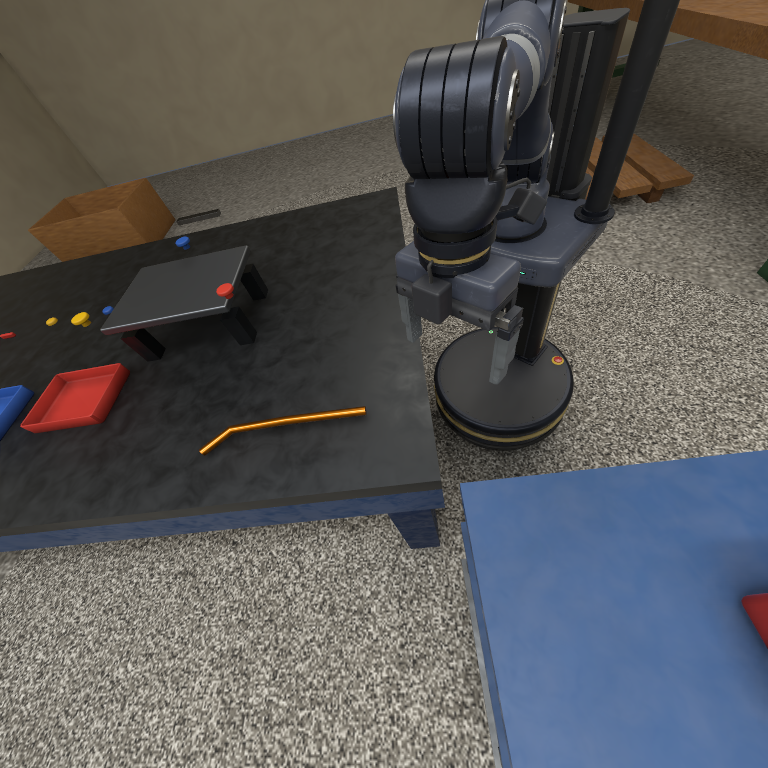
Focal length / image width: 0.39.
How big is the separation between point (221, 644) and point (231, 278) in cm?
136.1

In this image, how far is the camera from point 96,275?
140.2cm

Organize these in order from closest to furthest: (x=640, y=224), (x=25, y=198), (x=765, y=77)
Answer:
(x=640, y=224), (x=765, y=77), (x=25, y=198)

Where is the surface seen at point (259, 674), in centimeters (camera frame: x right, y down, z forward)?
(-45.1, 105.2, 119.4)

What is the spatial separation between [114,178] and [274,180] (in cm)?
311.0

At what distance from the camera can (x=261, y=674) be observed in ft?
3.915

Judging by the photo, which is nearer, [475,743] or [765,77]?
[475,743]

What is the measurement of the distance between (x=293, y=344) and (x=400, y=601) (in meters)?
1.034

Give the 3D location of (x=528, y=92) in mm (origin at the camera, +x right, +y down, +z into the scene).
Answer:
(132, -266, 301)

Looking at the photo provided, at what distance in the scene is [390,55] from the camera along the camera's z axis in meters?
4.116

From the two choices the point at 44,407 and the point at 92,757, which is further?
the point at 92,757

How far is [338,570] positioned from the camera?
4.413ft

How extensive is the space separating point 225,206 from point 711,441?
4.598m

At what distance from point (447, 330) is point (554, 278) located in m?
1.214

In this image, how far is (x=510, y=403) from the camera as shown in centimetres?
135.4

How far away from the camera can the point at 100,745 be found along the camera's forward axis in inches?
45.74

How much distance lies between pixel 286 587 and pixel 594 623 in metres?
1.259

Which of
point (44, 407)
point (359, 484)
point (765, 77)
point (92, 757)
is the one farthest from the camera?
point (765, 77)

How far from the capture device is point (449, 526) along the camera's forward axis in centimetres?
136.3

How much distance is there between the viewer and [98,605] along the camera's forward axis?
1.444 meters

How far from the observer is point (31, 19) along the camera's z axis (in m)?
3.751

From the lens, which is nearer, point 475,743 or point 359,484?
point 359,484

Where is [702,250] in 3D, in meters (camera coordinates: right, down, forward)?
(1.926, -0.807, 1.994)
